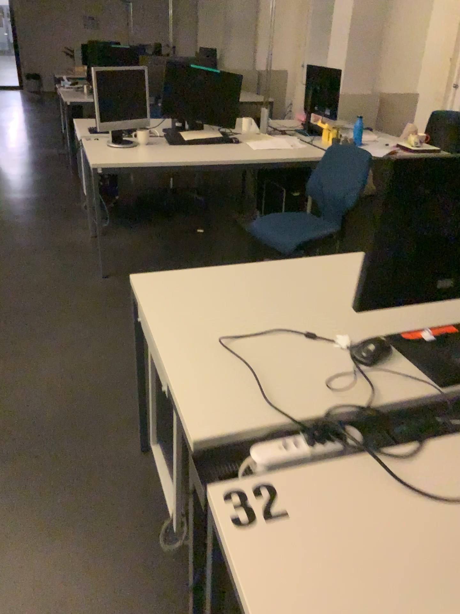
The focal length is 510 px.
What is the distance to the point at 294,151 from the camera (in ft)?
11.7

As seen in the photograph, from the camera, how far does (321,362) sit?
4.09ft

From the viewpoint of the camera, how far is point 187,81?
356cm

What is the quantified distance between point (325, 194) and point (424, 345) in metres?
2.03

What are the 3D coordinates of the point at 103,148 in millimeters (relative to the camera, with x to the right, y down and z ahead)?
(-833, -1001, 3385)

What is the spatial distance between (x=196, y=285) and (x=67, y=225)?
2925 millimetres

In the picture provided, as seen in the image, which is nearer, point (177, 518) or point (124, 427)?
point (177, 518)

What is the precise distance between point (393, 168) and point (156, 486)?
128 cm

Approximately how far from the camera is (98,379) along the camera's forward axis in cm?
235

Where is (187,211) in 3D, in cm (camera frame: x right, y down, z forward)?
(-38, -79, 455)

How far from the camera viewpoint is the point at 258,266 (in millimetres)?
1734

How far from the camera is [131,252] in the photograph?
3723mm

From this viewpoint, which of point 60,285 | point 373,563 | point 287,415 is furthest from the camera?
point 60,285

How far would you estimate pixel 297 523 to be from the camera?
826mm

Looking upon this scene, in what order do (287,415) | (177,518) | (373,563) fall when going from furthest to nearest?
(177,518) > (287,415) > (373,563)

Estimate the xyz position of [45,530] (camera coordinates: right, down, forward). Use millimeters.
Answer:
(-586, 733, 1636)

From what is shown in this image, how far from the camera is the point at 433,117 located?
3941 millimetres

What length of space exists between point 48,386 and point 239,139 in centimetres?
234

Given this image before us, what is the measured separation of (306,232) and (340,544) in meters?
2.37

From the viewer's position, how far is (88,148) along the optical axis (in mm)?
3365

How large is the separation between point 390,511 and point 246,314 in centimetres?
70

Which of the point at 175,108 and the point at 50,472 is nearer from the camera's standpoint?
the point at 50,472
